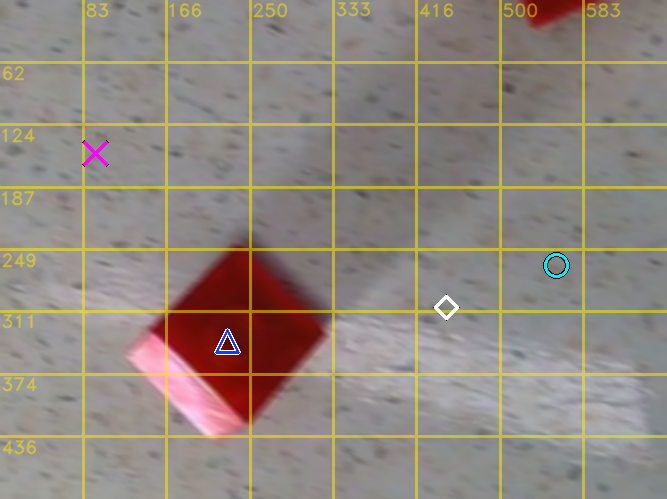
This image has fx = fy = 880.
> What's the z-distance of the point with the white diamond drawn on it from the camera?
21.5 cm
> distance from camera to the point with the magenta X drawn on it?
22.0 cm
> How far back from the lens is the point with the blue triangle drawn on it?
20.5 cm
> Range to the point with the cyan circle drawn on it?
20.7 cm
